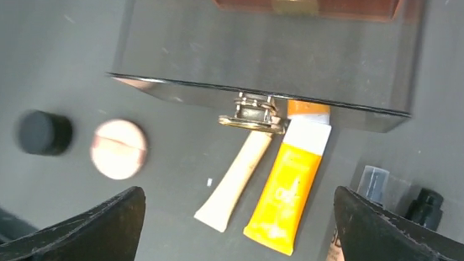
the depth move for the beige tube @ (239,179) to reach the gold knob @ (251,112), relative to the camera, is closer
Looking at the image, the beige tube @ (239,179) is positioned relative to the gold knob @ (251,112) in this vertical direction: down.
